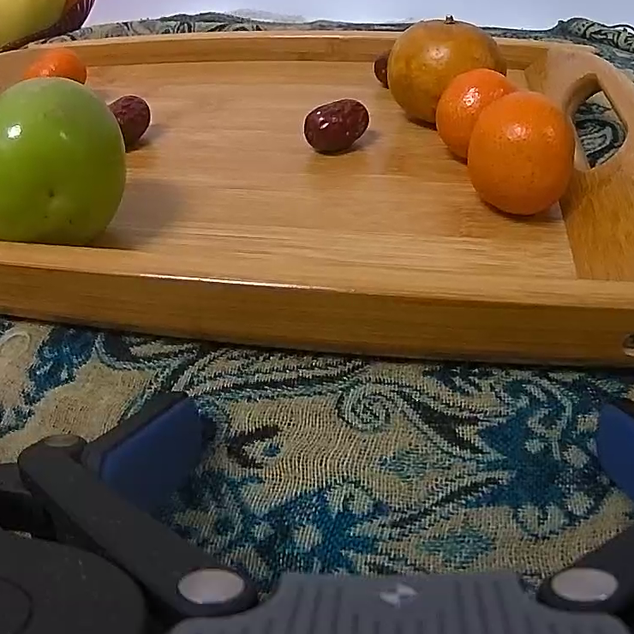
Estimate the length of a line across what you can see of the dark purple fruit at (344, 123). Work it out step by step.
True size ~ 2.8 cm
Edges: (305, 135), (368, 117)
Apparent size = sqrt((368 - 305)**2 + (135 - 117)**2) = 66 px
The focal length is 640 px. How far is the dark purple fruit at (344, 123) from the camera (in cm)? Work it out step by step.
Depth = focal length * true size / apparent size = 640 * 2.8 / 66 = 27.2 cm
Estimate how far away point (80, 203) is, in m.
0.181
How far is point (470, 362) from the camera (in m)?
0.177
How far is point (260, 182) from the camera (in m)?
0.246
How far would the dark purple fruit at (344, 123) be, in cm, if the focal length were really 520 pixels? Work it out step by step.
Depth = focal length * true size / apparent size = 520 * 2.8 / 66 = 22.1 cm
